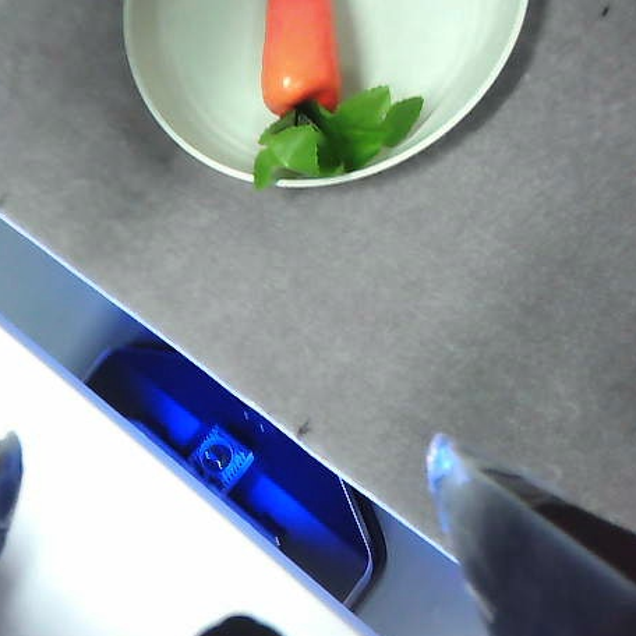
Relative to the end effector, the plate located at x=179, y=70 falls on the left.
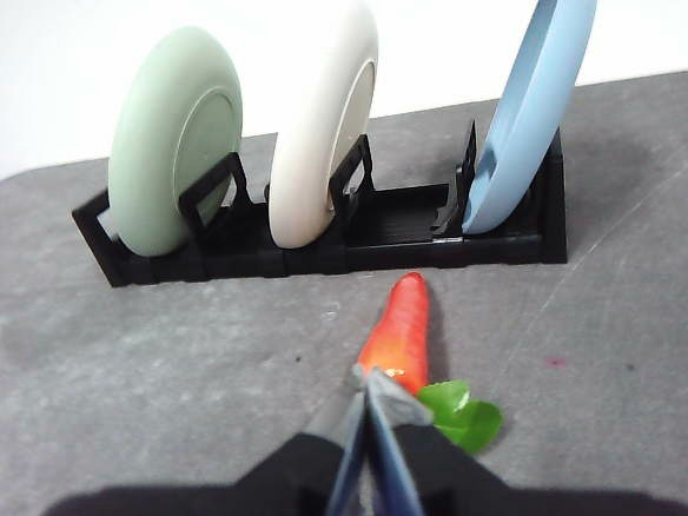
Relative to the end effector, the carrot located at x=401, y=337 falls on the right.
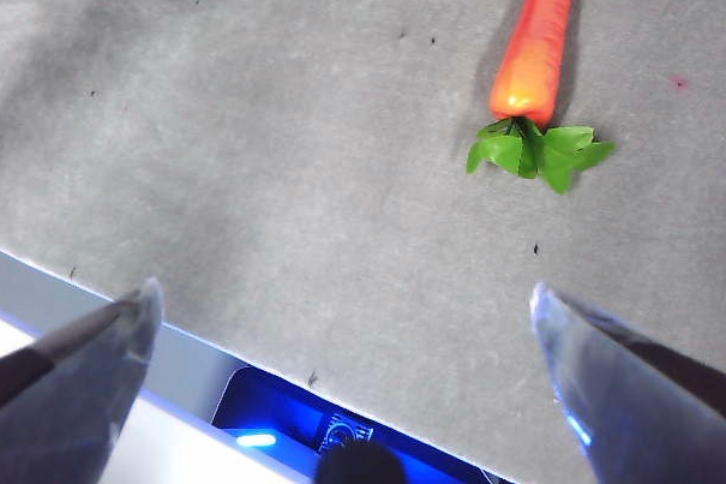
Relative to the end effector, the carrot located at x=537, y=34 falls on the right.
